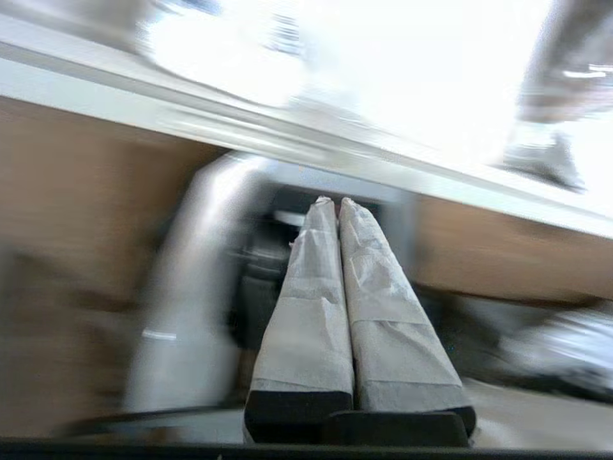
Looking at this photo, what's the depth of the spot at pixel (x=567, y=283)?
The photo places the spot at pixel (x=567, y=283) at a depth of 158.0 cm.
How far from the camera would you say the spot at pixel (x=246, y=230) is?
The spot at pixel (x=246, y=230) has a depth from the camera of 70.4 cm.
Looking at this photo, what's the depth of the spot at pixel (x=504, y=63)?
The estimated depth of the spot at pixel (x=504, y=63) from the camera is 59.6 cm.
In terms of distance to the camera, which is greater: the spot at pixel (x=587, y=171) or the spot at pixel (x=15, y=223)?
Looking at the spot at pixel (x=587, y=171) and the spot at pixel (x=15, y=223), the one further back is the spot at pixel (x=15, y=223).
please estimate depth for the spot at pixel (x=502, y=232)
The camera is separated from the spot at pixel (x=502, y=232) by 137.6 cm.
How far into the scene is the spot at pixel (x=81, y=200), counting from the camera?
The range from the camera to the spot at pixel (x=81, y=200) is 80.4 cm.
